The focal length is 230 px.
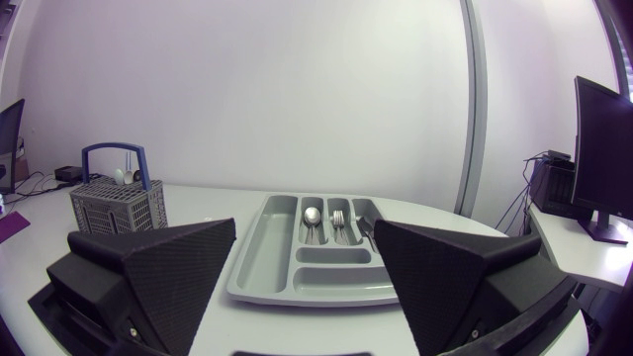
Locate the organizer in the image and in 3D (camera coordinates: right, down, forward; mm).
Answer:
(267, 251), at (-79, 167, 416)

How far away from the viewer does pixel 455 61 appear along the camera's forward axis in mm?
730

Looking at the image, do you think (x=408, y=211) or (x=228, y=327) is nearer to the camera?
(x=228, y=327)

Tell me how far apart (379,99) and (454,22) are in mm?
569

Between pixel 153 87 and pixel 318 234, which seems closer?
pixel 318 234

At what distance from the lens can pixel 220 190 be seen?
76.8 cm

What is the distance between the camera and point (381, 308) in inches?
10.62

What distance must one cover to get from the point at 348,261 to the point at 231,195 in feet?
1.620

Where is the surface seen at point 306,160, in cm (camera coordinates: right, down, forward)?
(-0.5, -2.1, 80.2)

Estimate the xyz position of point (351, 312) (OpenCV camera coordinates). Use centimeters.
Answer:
(6.2, 20.6, 26.4)

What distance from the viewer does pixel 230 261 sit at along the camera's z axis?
373 millimetres

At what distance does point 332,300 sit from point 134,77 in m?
1.062

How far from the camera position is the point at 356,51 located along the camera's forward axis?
2.377 feet

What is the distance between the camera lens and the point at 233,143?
78.2 centimetres

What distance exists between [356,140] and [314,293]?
59.0 cm

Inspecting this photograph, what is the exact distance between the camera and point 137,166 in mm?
781

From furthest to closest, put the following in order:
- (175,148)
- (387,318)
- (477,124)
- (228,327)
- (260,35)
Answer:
(175,148), (260,35), (477,124), (387,318), (228,327)

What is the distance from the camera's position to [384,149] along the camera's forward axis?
31.62 inches
